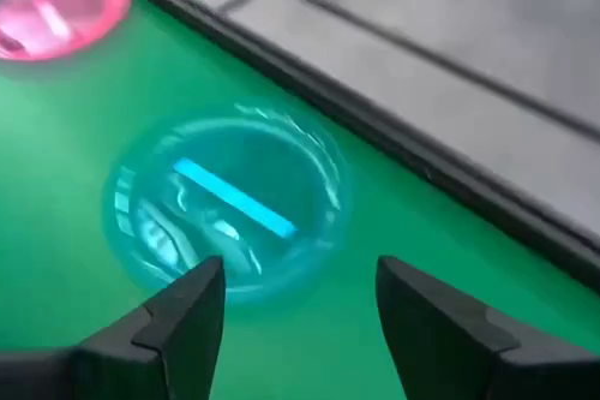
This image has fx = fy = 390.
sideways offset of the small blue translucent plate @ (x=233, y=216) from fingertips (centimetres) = 3.0 to the left
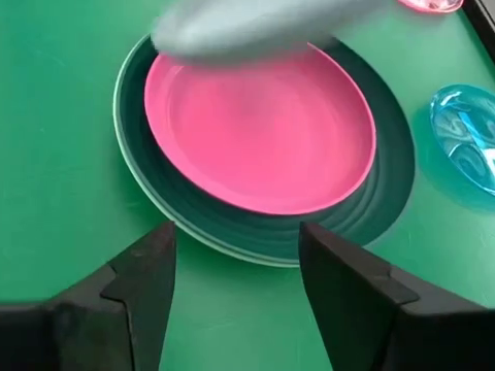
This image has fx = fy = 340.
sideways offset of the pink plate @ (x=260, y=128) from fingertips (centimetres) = 3.6 to the right
